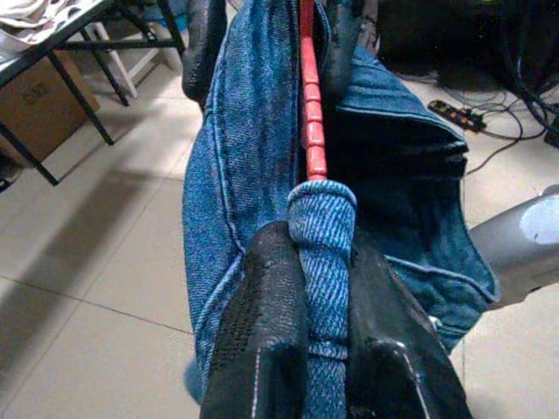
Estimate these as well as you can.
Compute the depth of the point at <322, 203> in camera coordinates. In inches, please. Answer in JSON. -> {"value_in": 2.9}
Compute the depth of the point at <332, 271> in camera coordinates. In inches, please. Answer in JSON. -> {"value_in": 2.7}
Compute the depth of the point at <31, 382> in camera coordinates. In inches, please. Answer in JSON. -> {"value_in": 35.7}
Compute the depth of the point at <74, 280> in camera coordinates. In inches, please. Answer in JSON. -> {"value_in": 42.0}
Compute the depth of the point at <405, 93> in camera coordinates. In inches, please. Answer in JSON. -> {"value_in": 6.0}
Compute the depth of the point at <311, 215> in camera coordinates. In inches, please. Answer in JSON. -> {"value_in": 2.9}
